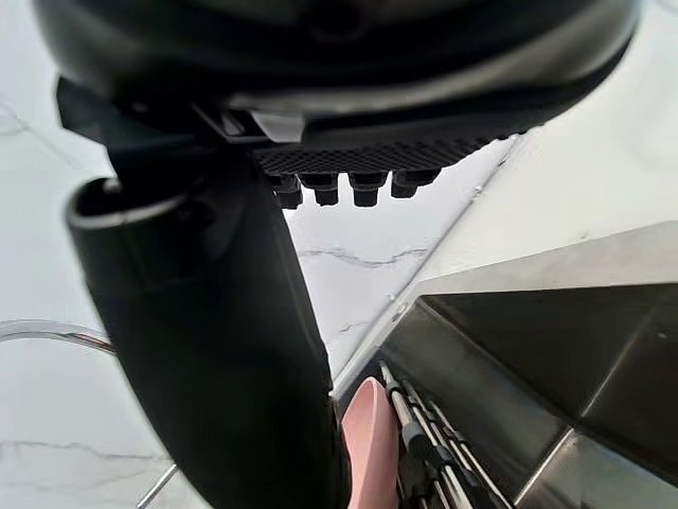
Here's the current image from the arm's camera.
Work out how far the marble wall at [371, 277] is from the camera's viewpoint. Give it in centimetres. Format: JSON
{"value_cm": 50.5}
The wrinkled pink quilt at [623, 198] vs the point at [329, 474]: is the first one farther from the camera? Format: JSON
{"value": null}
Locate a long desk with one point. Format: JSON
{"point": null}
Which would the camera see as farther away: the point at [355, 404] or the point at [105, 428]? Format: JSON
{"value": "point at [105, 428]"}
